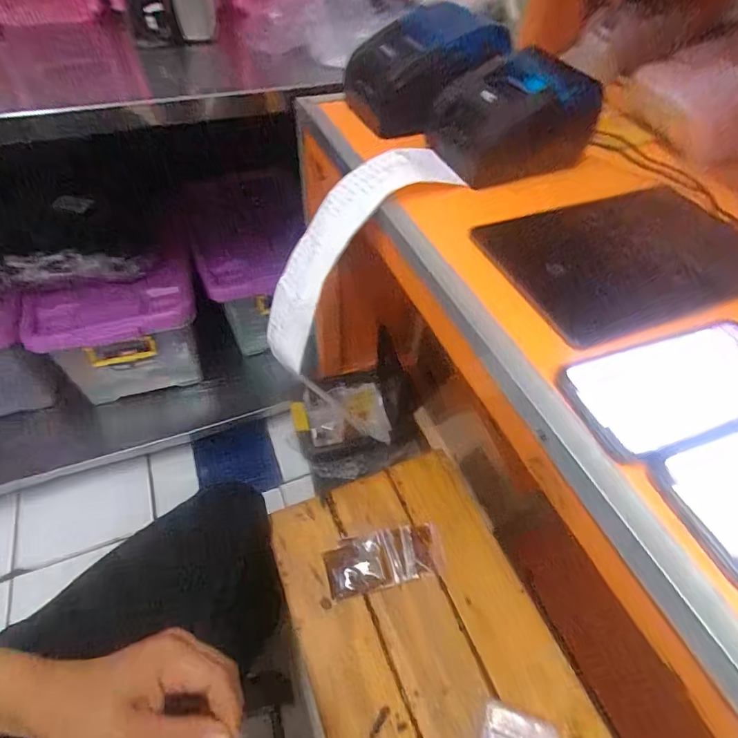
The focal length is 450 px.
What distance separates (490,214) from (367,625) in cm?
50.0

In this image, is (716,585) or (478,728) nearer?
(716,585)

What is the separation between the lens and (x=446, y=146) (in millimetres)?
526

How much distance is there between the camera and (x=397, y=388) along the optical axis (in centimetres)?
108.2

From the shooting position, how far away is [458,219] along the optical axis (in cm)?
44.6

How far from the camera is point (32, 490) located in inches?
41.33

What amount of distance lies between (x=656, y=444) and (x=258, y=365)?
113.4 centimetres

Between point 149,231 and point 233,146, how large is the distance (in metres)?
0.376

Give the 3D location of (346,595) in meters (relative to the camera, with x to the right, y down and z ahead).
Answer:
(-0.029, 0.289, 0.574)

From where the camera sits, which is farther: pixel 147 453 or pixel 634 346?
pixel 147 453

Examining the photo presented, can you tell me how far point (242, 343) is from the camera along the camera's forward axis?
1.248 m

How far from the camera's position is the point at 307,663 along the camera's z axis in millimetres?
534

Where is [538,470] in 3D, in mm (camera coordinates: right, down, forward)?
(122, 73, 322)

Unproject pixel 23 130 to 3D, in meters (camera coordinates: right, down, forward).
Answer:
(-0.451, -0.312, 0.588)

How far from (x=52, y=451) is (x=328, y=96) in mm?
1077

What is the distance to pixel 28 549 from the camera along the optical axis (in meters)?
1.009

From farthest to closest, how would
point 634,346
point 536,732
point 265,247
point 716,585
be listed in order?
point 265,247 → point 536,732 → point 634,346 → point 716,585

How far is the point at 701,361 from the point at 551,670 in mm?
410

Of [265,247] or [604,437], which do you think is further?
[265,247]

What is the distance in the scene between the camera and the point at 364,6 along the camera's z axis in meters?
0.730

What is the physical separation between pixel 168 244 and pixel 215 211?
183mm

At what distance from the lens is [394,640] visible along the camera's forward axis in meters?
0.545

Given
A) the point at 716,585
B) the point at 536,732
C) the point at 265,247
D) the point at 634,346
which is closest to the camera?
the point at 716,585
